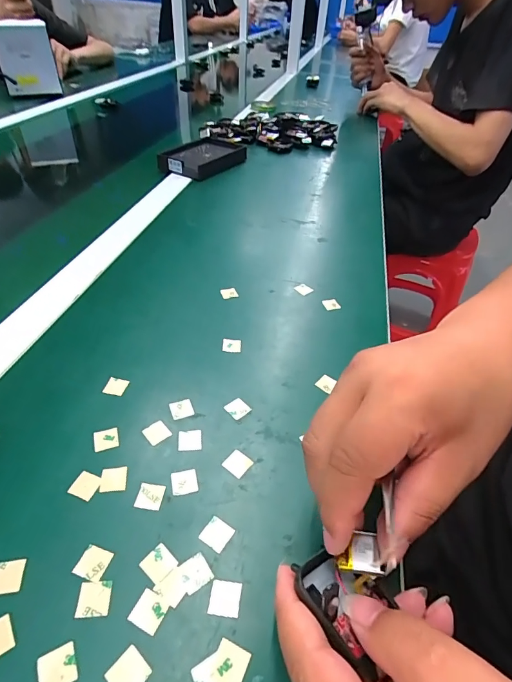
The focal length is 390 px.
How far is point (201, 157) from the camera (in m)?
0.657
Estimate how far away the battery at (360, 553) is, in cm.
18.4
